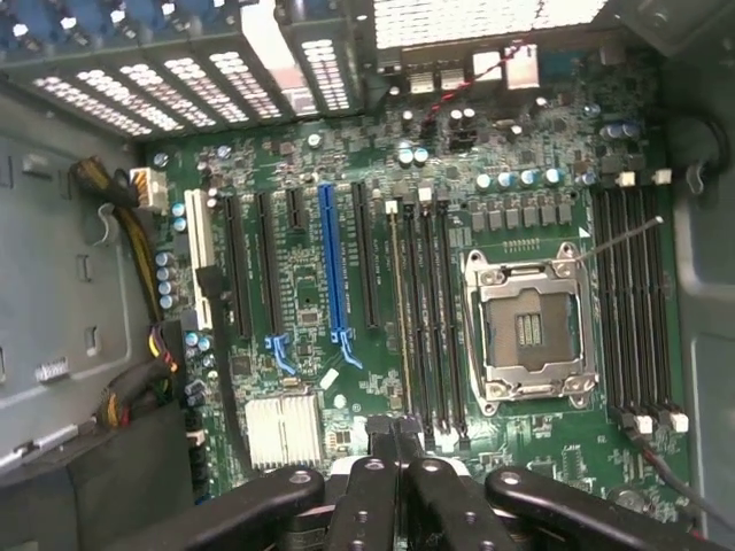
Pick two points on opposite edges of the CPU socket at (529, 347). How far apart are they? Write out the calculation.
Physical size ≈ 8.4 cm
Opposite edges: (523, 262), (534, 398)
Size in pixels = √((534 − 523)² + (398 − 262)²) = 136 px
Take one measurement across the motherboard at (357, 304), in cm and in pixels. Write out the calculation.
Physical size ≈ 31.9 cm
Opposite edges: (168, 317), (675, 283)
Size in pixels = √((675 − 168)² + (317 − 283)²) = 508 px
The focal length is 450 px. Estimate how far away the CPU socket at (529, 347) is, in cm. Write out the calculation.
Distance = focal length × physical size ÷ size in pixels = 450 × 8.4 ÷ 136 = 27.8 cm
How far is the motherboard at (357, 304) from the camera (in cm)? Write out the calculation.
Distance = focal length × physical size ÷ size in pixels = 450 × 31.9 ÷ 508 = 28.3 cm
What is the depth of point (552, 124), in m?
0.28
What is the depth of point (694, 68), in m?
0.24
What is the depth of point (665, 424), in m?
0.26
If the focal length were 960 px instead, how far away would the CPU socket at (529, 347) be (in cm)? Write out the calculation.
Distance = focal length × physical size ÷ size in pixels = 960 × 8.4 ÷ 136 = 59.3 cm
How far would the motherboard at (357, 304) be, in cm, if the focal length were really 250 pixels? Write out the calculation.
Distance = focal length × physical size ÷ size in pixels = 250 × 31.9 ÷ 508 = 15.7 cm
